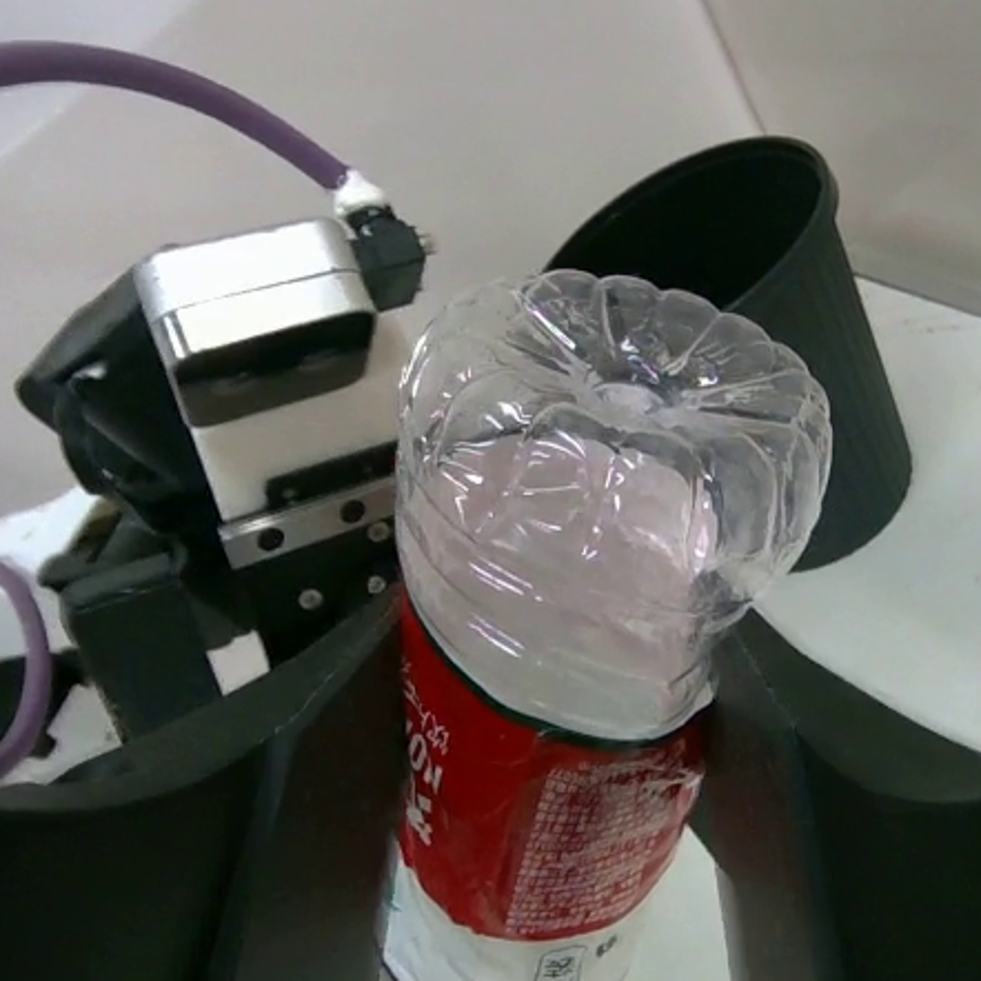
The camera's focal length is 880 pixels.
Query: sideways move needed to align with the bottle seen at x=613, y=445?
Result: right by 8mm
Query: depth of the bottle seen at x=613, y=445
Result: 120mm
